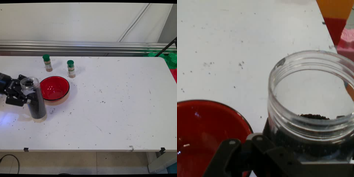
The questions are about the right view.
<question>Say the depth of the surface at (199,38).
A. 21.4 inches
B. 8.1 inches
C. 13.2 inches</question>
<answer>A</answer>
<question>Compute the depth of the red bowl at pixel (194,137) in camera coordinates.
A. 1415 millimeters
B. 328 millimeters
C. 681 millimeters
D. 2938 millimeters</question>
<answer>B</answer>
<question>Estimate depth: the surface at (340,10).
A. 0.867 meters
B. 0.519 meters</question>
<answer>A</answer>
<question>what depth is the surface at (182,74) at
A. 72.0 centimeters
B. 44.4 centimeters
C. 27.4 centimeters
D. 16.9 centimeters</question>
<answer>B</answer>
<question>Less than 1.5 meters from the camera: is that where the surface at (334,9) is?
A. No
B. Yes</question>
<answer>B</answer>
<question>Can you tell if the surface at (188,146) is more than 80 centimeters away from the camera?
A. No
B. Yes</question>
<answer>A</answer>
